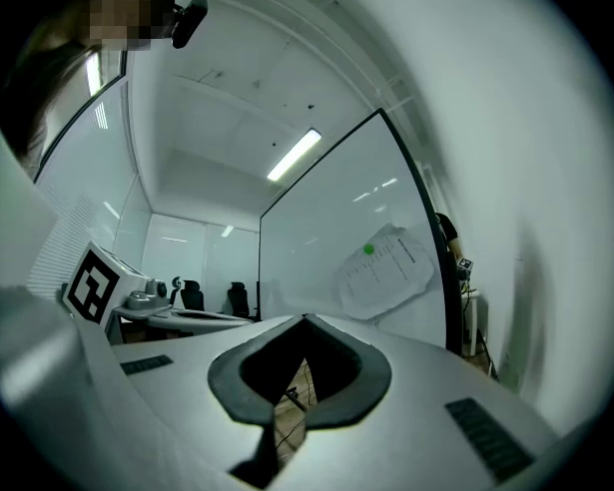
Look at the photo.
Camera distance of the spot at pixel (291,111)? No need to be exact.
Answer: 194 centimeters
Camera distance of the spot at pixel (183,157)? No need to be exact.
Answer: 261 centimeters
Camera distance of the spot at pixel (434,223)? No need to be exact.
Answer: 31 centimeters
